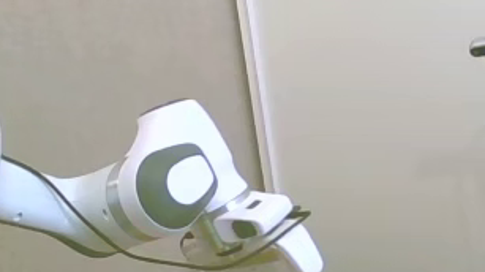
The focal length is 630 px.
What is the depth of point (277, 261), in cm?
75.4
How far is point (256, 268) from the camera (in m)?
0.780
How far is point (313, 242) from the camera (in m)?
0.752
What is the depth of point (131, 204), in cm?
65.1
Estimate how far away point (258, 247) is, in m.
0.759
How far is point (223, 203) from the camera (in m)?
0.740
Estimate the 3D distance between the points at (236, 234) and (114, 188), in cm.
15.1
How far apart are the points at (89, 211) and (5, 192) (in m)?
0.091
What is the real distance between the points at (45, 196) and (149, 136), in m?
0.126
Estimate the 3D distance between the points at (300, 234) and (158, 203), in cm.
17.6
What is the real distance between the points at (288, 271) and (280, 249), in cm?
3.2
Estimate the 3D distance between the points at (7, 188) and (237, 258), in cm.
28.0
